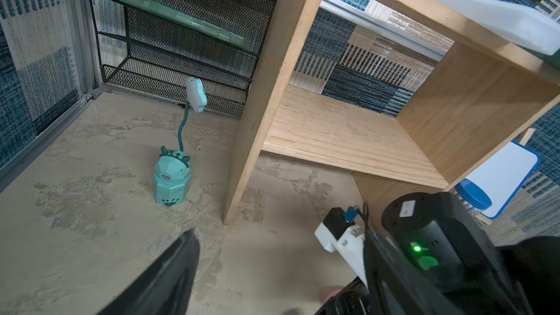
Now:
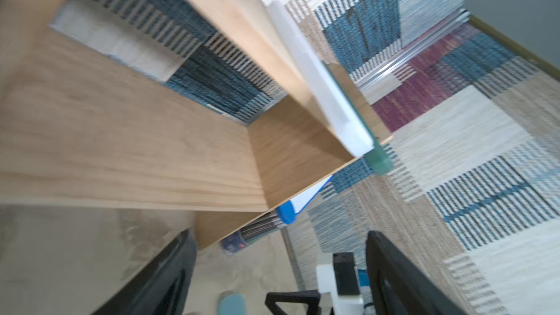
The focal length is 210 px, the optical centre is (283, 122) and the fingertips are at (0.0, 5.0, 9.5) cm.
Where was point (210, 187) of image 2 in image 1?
[382, 158]
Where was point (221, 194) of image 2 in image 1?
[395, 164]
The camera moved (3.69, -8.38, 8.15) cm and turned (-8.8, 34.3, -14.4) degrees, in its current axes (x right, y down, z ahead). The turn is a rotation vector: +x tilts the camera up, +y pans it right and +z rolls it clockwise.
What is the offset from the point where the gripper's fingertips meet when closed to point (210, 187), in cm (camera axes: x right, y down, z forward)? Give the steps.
In image 1: (382, 158)
Lens distortion: small
Corrected for the turn = (382, 158) rotated by (8.8, -34.3, 14.4) degrees = (243, 129)
Shift in y = 129 - 187 = -58 px
Pixels from centre = 129 - 122 = 7 px
Depth = (focal length * move down - pixels from centre * move ahead) / shift = (210 * (-8.38) - 7 * 8.15) / (-58) = (-1759.8 - 57.05) / (-58) = -1816.85 / (-58) = 31.3 cm
Right of the camera ≈ -10.8 cm
Down from the camera ≈ 9.1 cm
From the fingertips = (right, down, depth) - fingertips = (-10.8, 9.1, 31.3) - (0.0, 5.0, 9.5) = (-10.8, 4.1, 21.8) cm
Between the fingers? no
